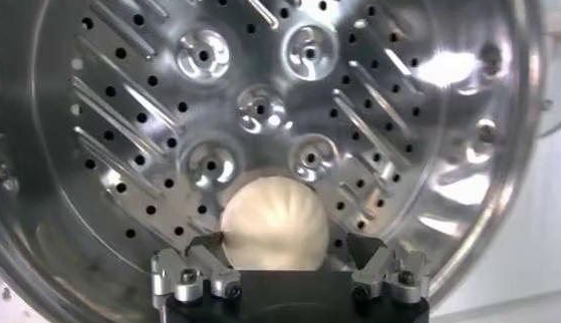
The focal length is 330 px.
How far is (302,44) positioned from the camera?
0.23 metres

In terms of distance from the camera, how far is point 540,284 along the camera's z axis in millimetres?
532

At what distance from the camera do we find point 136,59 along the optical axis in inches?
9.36

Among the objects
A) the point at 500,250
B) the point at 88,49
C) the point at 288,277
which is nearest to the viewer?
the point at 288,277

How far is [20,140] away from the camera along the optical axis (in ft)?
0.69

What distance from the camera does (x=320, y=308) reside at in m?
0.14

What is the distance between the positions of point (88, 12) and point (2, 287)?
340 mm

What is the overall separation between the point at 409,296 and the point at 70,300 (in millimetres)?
190

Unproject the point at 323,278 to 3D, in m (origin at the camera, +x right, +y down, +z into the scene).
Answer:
(0.021, 0.058, 0.164)

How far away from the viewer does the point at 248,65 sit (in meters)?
0.22

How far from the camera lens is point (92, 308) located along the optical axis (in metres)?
0.20

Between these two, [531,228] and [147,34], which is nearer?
[147,34]

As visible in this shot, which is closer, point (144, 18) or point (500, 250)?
point (144, 18)

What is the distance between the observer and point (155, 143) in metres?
0.24

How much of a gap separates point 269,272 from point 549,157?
0.51m

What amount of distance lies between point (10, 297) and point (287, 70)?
400 mm

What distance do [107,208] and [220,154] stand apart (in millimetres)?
92

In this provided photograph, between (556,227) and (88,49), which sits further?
(556,227)

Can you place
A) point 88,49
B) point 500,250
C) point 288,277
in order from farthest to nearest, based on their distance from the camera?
point 500,250, point 88,49, point 288,277

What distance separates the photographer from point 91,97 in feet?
0.77

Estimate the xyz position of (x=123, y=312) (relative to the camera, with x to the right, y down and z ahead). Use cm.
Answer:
(-10.6, 10.2, 21.7)

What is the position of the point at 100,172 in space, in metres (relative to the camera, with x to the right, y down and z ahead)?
(-0.132, 0.008, 0.236)

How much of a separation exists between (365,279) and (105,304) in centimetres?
17.2
